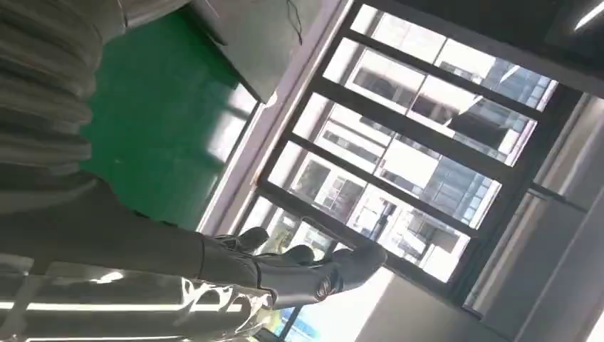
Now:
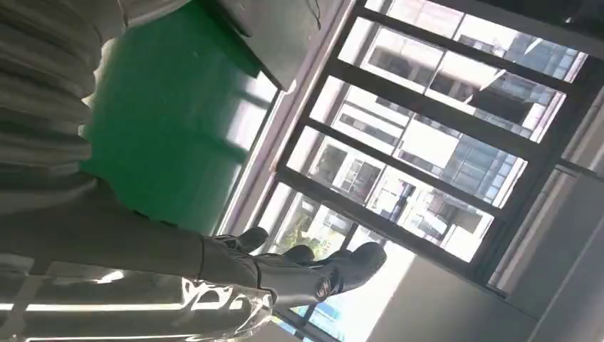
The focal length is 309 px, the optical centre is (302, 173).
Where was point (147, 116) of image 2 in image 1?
[114, 121]
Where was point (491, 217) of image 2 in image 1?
[468, 238]
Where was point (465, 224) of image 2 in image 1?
[443, 244]
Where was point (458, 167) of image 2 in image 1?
[437, 187]
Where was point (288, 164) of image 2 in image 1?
[269, 179]
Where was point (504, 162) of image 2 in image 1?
[481, 184]
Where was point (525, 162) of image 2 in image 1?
[500, 185]
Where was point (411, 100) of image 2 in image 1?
[393, 120]
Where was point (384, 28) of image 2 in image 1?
[370, 50]
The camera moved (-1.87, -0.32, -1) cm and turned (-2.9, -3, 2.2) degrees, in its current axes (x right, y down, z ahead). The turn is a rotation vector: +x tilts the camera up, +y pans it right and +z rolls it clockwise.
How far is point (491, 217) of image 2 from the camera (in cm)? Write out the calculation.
In image 1: (468, 238)
Lens distortion: small
Without the rotation = (468, 238) rotated by (2.9, 3, -2.2) degrees = (490, 217)
Parallax in x = 490 − 491 = -1 px, too small to triangulate
Estimated depth ≈ 256.8 cm
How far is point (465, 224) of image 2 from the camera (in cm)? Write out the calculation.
In image 1: (443, 244)
Lens distortion: small
Without the rotation = (443, 244) rotated by (2.9, 3, -2.2) degrees = (464, 223)
Parallax in x = 464 − 465 = -1 px, too small to triangulate
Estimated depth ≈ 265.2 cm
